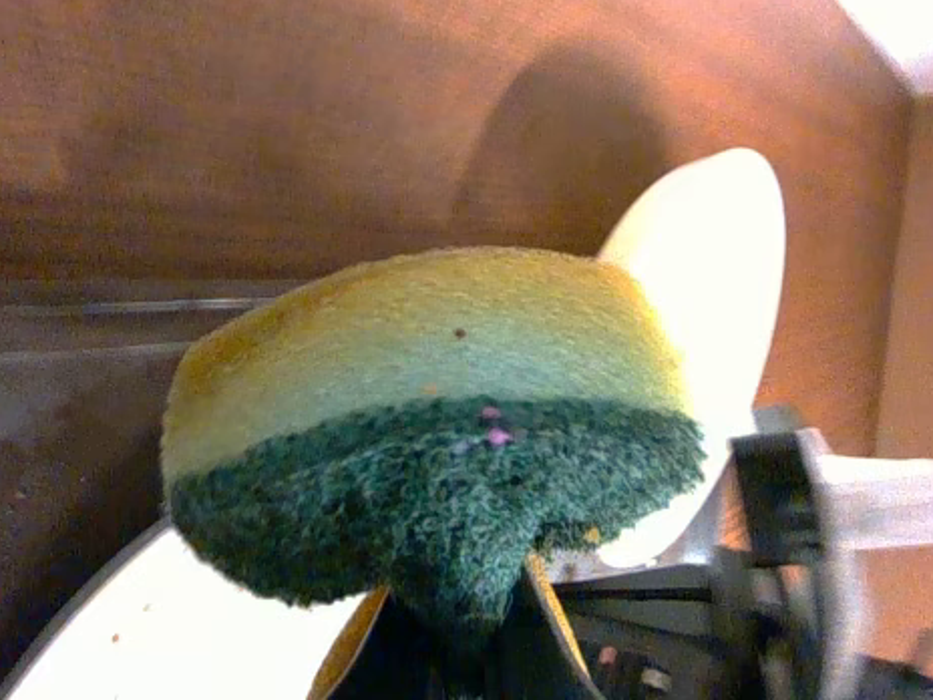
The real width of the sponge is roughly 4.0 centimeters.
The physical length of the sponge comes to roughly 5.6 centimeters.
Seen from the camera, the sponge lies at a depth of 6.4 centimeters.
